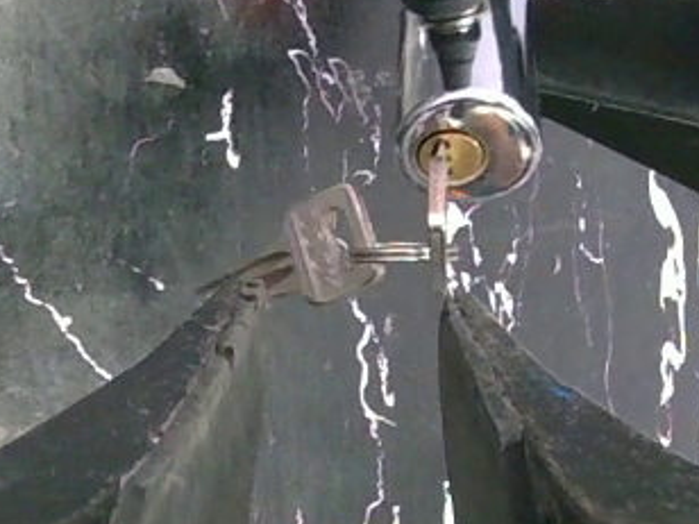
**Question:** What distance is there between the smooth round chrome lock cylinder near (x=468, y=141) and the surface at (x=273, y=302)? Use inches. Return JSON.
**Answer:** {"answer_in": 2.8}

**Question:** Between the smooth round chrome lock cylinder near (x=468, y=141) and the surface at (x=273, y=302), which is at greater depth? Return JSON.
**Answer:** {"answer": "surface at (x=273, y=302)"}

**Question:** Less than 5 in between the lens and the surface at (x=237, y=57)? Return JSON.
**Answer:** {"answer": false}

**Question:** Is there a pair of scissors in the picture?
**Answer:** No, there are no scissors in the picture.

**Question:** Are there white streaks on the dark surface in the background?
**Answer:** Yes, white streaks run across the dark surface.

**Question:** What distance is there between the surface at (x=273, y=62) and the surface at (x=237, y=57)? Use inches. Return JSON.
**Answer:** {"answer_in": 0.4}

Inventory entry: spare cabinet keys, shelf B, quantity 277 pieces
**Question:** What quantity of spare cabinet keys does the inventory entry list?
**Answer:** The entry lists 277 pieces.

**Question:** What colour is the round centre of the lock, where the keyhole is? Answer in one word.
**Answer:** Gold

